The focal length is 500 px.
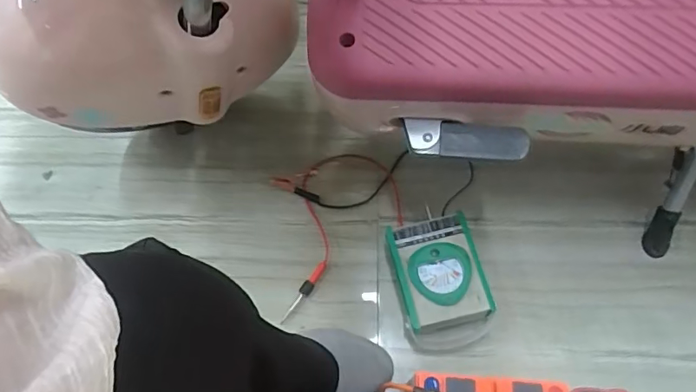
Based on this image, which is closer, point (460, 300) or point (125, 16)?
point (125, 16)

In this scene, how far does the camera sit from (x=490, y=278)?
2.522ft

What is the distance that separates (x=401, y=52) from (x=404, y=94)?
0.145ft

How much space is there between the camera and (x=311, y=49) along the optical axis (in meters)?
0.541

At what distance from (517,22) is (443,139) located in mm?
145

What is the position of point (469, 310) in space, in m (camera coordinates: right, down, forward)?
(0.161, 0.152, 0.668)

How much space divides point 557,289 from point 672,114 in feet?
1.053

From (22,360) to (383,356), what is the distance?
21.60 inches

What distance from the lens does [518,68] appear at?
1.660ft

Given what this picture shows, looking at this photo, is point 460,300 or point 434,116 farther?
point 460,300

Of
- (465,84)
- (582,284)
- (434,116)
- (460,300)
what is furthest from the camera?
(582,284)

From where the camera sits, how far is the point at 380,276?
2.552 ft

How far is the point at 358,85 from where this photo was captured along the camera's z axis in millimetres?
546

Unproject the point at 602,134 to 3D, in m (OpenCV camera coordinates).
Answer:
(0.310, -0.074, 0.611)

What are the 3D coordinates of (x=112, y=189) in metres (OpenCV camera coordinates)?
(-0.417, -0.012, 0.888)

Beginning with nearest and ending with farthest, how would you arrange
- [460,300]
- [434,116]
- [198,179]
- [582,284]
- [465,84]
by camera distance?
[465,84] → [434,116] → [460,300] → [582,284] → [198,179]

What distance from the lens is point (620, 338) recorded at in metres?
0.723

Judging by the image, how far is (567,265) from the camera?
784 mm

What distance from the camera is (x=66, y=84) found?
629mm

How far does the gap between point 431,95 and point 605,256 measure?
43.8 centimetres

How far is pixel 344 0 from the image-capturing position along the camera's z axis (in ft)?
1.819

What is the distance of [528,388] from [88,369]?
1.522 feet

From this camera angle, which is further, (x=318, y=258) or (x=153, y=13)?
(x=318, y=258)
